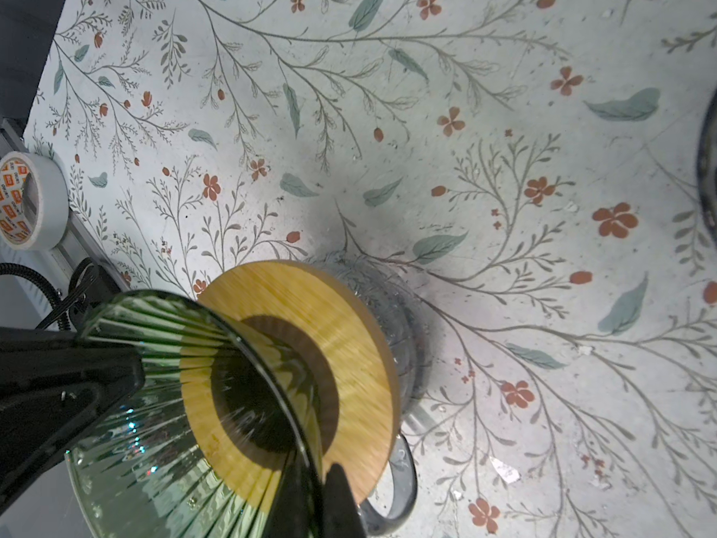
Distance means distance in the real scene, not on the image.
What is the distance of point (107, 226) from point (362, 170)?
0.842 ft

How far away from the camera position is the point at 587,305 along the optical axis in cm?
20.0

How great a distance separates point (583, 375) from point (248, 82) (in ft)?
0.886

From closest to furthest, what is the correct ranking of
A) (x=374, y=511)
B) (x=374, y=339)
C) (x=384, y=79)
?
(x=374, y=339) → (x=384, y=79) → (x=374, y=511)

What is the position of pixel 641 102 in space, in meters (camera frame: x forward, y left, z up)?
(0.187, -0.130, 0.072)

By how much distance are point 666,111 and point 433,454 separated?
204 mm

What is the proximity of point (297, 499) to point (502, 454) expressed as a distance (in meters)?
0.180

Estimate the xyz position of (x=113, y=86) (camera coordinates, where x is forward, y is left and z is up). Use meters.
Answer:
(0.305, 0.219, 0.152)

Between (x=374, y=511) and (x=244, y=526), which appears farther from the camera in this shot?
(x=374, y=511)

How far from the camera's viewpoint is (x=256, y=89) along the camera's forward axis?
25.6cm

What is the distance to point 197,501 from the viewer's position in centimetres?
14.0

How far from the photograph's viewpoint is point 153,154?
0.295 m

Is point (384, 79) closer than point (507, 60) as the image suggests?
No

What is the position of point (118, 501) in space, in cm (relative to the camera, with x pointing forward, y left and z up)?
(12.6, 9.0, -8.2)

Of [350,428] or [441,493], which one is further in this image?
[441,493]

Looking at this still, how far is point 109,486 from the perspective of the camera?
0.412ft

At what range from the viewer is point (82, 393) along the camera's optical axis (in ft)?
0.344

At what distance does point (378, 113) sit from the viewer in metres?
0.228

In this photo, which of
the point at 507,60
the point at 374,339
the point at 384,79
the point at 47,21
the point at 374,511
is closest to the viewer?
the point at 374,339

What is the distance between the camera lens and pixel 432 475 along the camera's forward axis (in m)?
0.234

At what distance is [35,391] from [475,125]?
0.724ft

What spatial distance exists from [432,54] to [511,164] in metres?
0.073

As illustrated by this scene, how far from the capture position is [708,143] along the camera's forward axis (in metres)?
0.115
